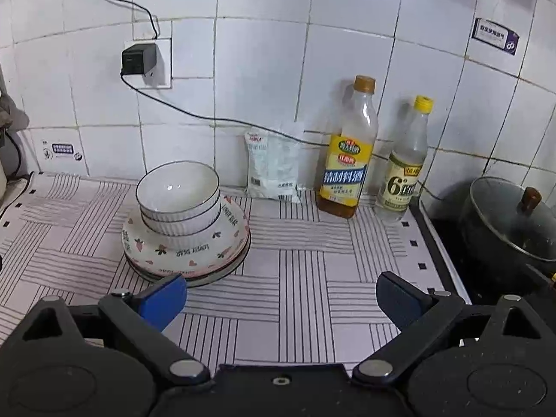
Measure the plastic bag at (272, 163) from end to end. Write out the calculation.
Real size ≈ 12.4 cm
Edges: (272, 133), (272, 198)
Apparent size = 198 − 133 = 65 px
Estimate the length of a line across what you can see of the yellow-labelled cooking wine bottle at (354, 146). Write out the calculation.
Real size ≈ 7.4 cm
Edges: (330, 140), (372, 151)
Apparent size = √((372 − 330)² + (151 − 140)²) = 43 px
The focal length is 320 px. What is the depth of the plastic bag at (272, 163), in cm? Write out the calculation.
Distance from the camera = focal length × real size ÷ apparent size = 320 × 12.4 ÷ 65 = 61.0 cm
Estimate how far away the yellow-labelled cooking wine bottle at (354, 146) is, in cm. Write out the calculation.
Distance from the camera = focal length × real size ÷ apparent size = 320 × 7.4 ÷ 43 = 55.1 cm
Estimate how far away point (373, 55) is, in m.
0.49
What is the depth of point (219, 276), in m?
0.42
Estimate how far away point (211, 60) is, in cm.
49.8
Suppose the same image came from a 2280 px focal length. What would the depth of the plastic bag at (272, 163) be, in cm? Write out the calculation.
Distance from the camera = focal length × real size ÷ apparent size = 2280 × 12.4 ÷ 65 = 435.0 cm
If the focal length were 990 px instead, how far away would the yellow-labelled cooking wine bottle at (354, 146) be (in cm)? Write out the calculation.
Distance from the camera = focal length × real size ÷ apparent size = 990 × 7.4 ÷ 43 = 170.4 cm
